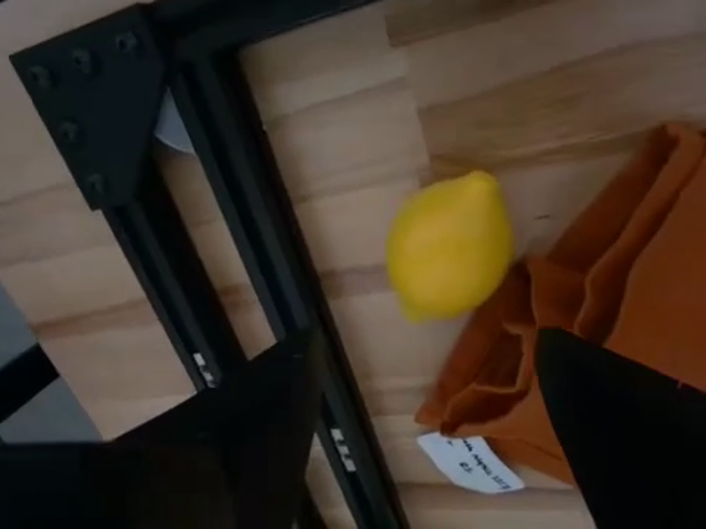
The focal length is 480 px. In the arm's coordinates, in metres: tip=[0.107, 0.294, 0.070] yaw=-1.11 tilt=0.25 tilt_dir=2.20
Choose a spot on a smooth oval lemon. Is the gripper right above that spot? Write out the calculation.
Smooth oval lemon: pixel (447, 244)
Going straight down, the gripper lands at: (456, 276)
Gap right in the picture ≈ -0.003 m
Gap up in the picture ≈ 0.010 m
Picture right, in the arm's axes = (cos(yaw), sin(yaw)) = (cos(-1.11), sin(-1.11)) = (0.445, -0.896)
Picture up, in the arm's axes = (-sin(yaw), cos(yaw)) = (0.896, 0.445)
Move = gap right × picture right + gap up × picture up = -0.003 × (0.445, -0.896) + 0.010 × (0.896, 0.445) = (0.008, 0.007) m
Target = tip + move = (0.107, 0.294) + (0.008, 0.007) = (0.115, 0.301) m
Distance to move = √(0.008² + 0.007²) = 0.011 m
Lined up (within 0.02 m)? 0.011 < 0.02, so yes
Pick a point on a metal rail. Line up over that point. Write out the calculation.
Metal rail: pixel (261, 250)
Going straight down, the gripper lands at: (456, 276)
Gap right in the picture ≈ -0.078 m
Gap up in the picture ≈ -0.005 m, after correcting for the viewing angle (in raw pixels, the point is above the landing spot)
Picture right, in the arm's axes = (cos(yaw), sin(yaw)) = (cos(-1.11), sin(-1.11)) = (0.445, -0.896)
Picture up, in the arm's axes = (-sin(yaw), cos(yaw)) = (0.896, 0.445)
Move = gap right × picture right + gap up × picture up = -0.078 × (0.445, -0.896) + (-0.005) × (0.896, 0.445) = (-0.039, 0.068) m
Target = tip + move = (0.107, 0.294) + (-0.039, 0.068) = (0.068, 0.362) m
Distance to move = √((-0.039)² + 0.068²) = 0.078 m
Lined up already (within 0.02 m)? 0.078 ≥ 0.02, so no
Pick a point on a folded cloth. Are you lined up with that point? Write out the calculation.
Folded cloth: pixel (680, 279)
Going straight down, the gripper lands at: (456, 276)
Gap right in the picture ≈ 0.072 m
Gap up in the picture ≈ -0.003 m
Picture right, in the arm's axes = (cos(yaw), sin(yaw)) = (cos(-1.11), sin(-1.11)) = (0.445, -0.896)
Picture up, in the arm's axes = (-sin(yaw), cos(yaw)) = (0.896, 0.445)
Move = gap right × picture right + gap up × picture up = 0.072 × (0.445, -0.896) + (-0.003) × (0.896, 0.445) = (0.029, -0.066) m
Target = tip + move = (0.107, 0.294) + (0.029, -0.066) = (0.136, 0.228) m
Distance to move = √(0.029² + (-0.066)²) = 0.072 m
Lined up (within 0.02 m)? 0.072 ≥ 0.02, so no
